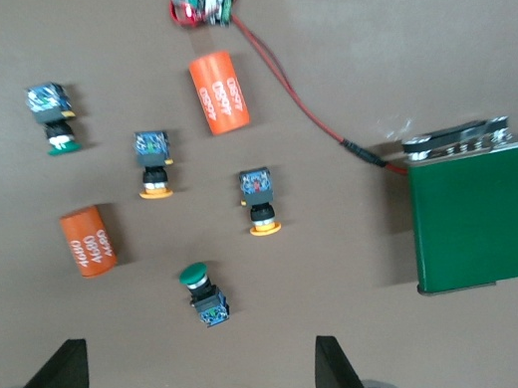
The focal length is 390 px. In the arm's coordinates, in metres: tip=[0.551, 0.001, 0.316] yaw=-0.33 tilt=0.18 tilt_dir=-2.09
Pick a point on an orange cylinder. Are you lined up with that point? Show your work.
Orange cylinder: at (212, 72)
Where the gripper would land: (228, 180)
Gap right in the picture ≈ -0.012 m
Gap up in the picture ≈ 0.127 m
Picture right, in the arm's axes = (cos(yaw), sin(yaw)) = (cos(-0.33), sin(-0.33)) = (0.946, -0.324)
Picture up, in the arm's axes = (-sin(yaw), cos(yaw)) = (0.324, 0.946)
Move = gap right × picture right + gap up × picture up = -0.012 × (0.946, -0.324) + 0.127 × (0.324, 0.946) = (0.030, 0.124) m
New position = tip + move = (0.551, 0.001) + (0.030, 0.124) = (0.581, 0.125) m
Length of the move = √(0.030² + 0.124²) = 0.128 m
Lined up (within 0.02 m)? 0.128 ≥ 0.02, so no
